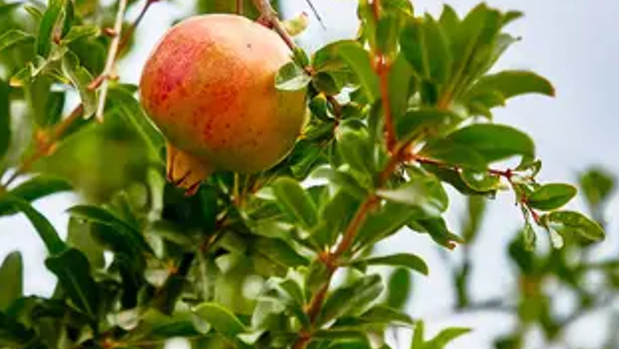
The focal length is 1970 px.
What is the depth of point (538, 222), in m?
1.052
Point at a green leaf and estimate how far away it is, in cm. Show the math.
Location: (494, 140)
Edge pixels: (450, 134), (534, 148)
Span in pixels = sqrt((534 - 450)**2 + (148 - 134)**2) = 85 px
Actual span ~ 4.2 cm
Depth = focal length * actual span / span in pixels = 1970 * 4.2 / 85 = 97.3 cm
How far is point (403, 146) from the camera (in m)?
0.973
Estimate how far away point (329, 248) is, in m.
1.065
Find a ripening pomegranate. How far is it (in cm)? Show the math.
Location: (219, 98)
Edge pixels: (204, 14), (235, 170)
Span in pixels = sqrt((235 - 204)**2 + (170 - 14)**2) = 159 px
Actual span ~ 8.5 cm
Depth = focal length * actual span / span in pixels = 1970 * 8.5 / 159 = 105.3 cm
